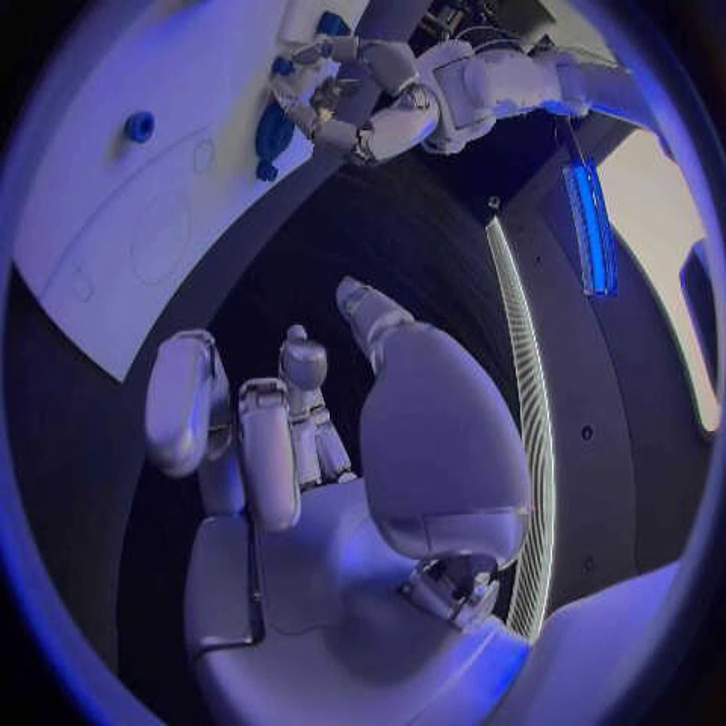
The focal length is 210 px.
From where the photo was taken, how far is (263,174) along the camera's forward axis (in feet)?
0.60

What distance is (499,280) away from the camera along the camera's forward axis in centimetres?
198.0

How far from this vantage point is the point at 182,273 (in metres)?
0.15

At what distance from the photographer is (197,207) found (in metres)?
0.12

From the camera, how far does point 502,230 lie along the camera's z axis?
6.664ft

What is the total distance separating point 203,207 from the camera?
133 mm

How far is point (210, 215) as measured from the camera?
0.489ft

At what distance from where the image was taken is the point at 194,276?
17.8cm
